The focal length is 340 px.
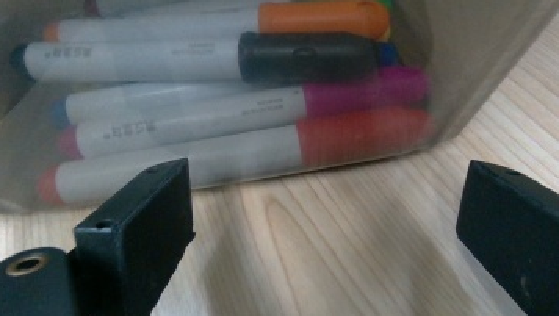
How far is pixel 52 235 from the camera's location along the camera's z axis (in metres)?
0.123

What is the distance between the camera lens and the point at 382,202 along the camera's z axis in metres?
0.119

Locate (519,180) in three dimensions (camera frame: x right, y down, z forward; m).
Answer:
(0.054, 0.005, 0.075)

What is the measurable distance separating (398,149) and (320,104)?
3.4 centimetres

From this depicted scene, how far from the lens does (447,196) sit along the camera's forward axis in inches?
4.64

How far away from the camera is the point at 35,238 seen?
0.123m

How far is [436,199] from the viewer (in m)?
0.118

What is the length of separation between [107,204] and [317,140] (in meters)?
0.068

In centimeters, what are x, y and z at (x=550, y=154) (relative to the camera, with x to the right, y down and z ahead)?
(10.2, -0.2, 12.3)

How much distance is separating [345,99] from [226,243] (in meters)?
0.063

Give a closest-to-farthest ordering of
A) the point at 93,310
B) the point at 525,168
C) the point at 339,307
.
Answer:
the point at 93,310 < the point at 339,307 < the point at 525,168

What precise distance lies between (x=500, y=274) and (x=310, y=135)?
0.066 metres

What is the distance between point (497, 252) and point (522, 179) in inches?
0.70

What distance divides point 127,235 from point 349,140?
0.077 m

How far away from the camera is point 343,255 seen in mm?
110

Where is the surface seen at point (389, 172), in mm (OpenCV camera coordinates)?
(41, 6, 125)

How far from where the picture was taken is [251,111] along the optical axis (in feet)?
0.375

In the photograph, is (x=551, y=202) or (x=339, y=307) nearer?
(x=551, y=202)

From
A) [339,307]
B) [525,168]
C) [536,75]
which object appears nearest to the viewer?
[339,307]

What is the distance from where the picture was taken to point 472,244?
0.084 metres

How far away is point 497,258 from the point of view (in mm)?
76

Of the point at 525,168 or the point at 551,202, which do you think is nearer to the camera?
the point at 551,202

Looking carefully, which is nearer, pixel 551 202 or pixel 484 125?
pixel 551 202
